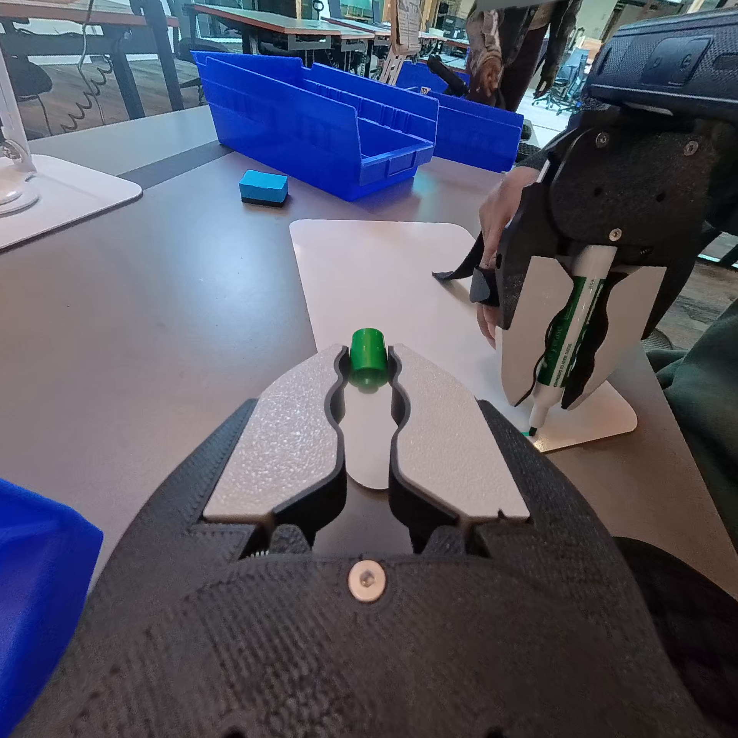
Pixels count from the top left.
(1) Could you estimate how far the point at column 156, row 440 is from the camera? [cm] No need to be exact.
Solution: About 17 cm.
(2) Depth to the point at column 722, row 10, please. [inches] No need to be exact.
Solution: About 4 in.
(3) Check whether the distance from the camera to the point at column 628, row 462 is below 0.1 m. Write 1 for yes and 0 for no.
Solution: 0
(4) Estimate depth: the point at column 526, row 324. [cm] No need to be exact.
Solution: About 17 cm.
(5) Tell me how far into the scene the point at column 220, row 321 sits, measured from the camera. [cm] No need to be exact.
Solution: About 24 cm.
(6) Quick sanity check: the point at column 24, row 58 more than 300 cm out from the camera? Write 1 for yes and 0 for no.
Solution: 0
